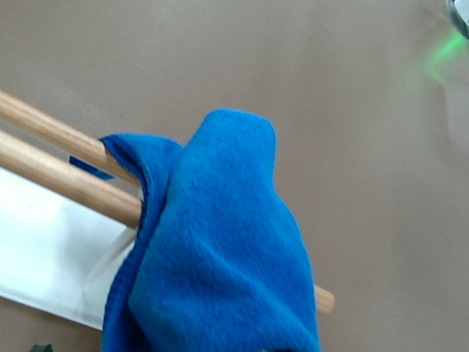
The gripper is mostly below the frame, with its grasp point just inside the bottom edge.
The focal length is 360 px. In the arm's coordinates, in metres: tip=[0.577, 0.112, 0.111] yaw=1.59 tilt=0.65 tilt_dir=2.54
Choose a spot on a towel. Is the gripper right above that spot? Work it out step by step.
Towel: at (212, 290)
Where the gripper would land: (162, 350)
Offset right in the image ≈ 0.000 m
Offset up in the image ≈ 0.016 m
Image right, in the arm's axes = (cos(yaw), sin(yaw)) = (cos(1.59), sin(1.59)) = (-0.019, 1.000)
Image up, in the arm's axes = (-sin(yaw), cos(yaw)) = (-1.000, -0.019)
Move = offset right × image right + offset up × image up = 0.000 × (-0.019, 1.000) + 0.016 × (-1.000, -0.019) = (-0.016, 0.000) m
Target = tip + move = (0.577, 0.112) + (-0.016, 0.000) = (0.561, 0.112) m
Distance to move = √((-0.016)² + 0.000²) = 0.016 m
Lined up (within 0.02 m)? 0.016 < 0.02, so yes
